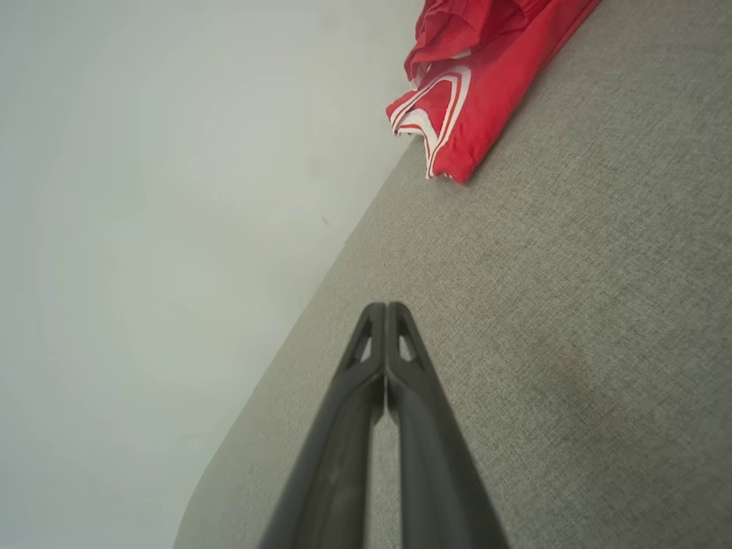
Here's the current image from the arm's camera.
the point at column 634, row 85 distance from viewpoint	15.4 cm
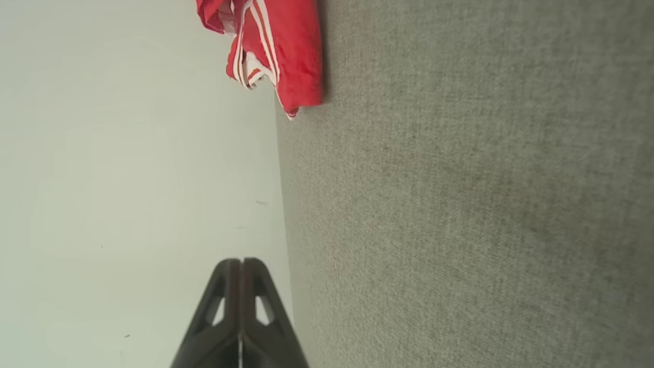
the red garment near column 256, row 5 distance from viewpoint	23.5 cm
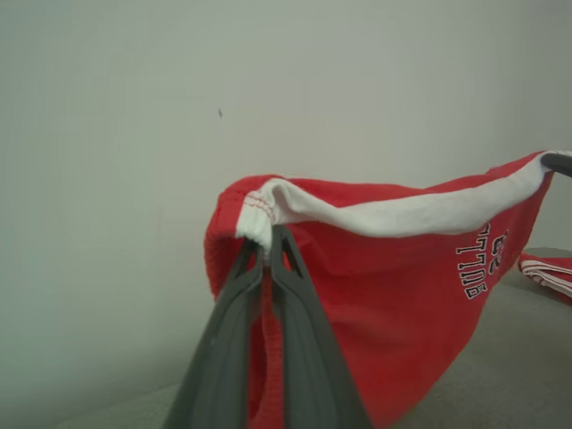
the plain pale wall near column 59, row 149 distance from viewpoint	22.6 cm
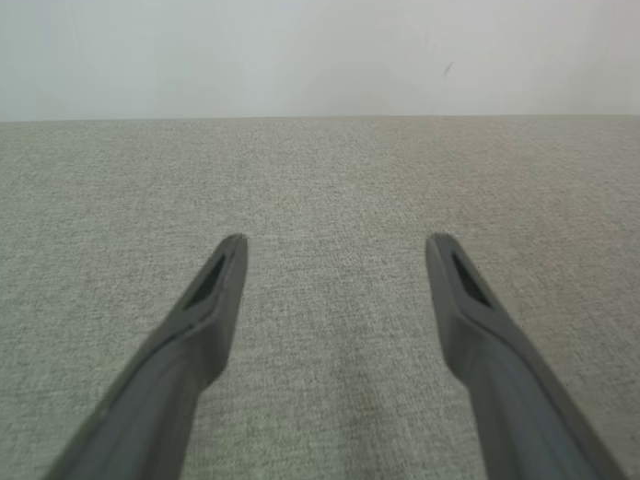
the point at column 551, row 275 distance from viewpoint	18.4 cm
